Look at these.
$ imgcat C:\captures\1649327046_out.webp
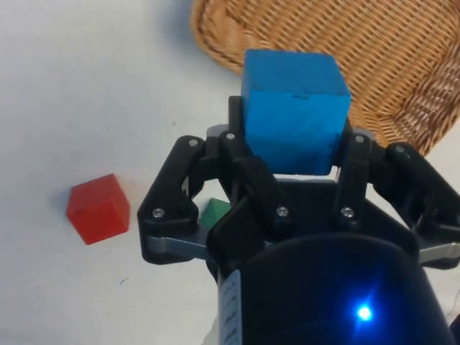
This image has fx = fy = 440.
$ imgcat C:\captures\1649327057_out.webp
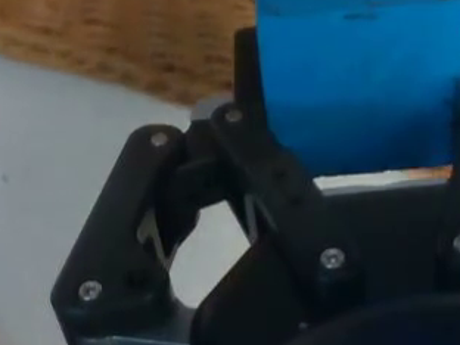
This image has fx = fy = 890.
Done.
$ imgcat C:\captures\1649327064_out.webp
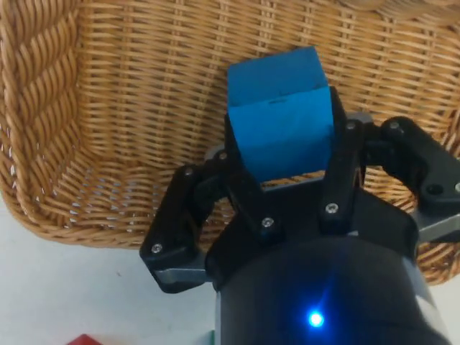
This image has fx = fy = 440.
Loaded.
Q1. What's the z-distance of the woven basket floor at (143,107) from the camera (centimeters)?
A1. The woven basket floor at (143,107) is at a depth of 27.8 cm.

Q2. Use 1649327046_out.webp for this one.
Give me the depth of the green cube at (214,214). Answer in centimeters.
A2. The green cube at (214,214) has a depth from the camera of 51.9 cm.

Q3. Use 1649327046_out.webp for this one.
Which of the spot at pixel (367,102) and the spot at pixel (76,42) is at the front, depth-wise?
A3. From the camera's viewpoint, the closer of the spot at pixel (367,102) and the spot at pixel (76,42) is the spot at pixel (76,42).

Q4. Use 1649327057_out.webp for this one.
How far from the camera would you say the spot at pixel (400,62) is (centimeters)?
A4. The estimated depth of the spot at pixel (400,62) from the camera is 18.3 cm.

